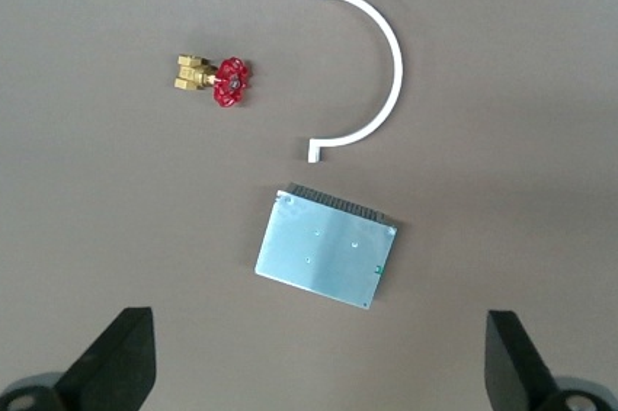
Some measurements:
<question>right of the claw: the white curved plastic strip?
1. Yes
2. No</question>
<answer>2. No</answer>
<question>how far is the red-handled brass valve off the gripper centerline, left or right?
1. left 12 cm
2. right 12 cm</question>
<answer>1. left 12 cm</answer>
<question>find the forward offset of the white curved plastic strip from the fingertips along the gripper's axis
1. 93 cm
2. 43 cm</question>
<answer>2. 43 cm</answer>
